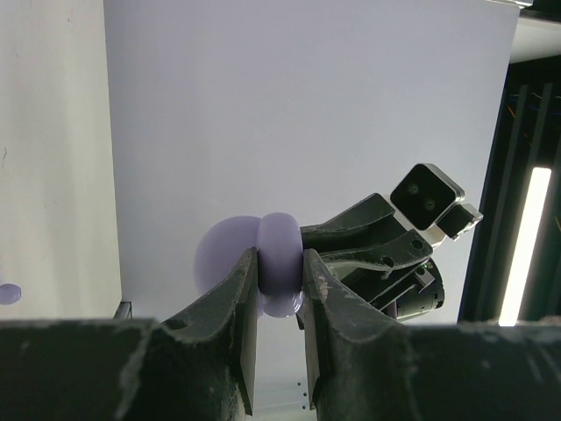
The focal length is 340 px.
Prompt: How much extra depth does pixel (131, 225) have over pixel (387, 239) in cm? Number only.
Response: 47.0

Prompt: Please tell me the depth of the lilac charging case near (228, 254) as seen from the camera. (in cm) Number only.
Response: 15.3

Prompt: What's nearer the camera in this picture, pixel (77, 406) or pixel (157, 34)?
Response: pixel (77, 406)

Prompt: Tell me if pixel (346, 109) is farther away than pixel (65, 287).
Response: Yes.

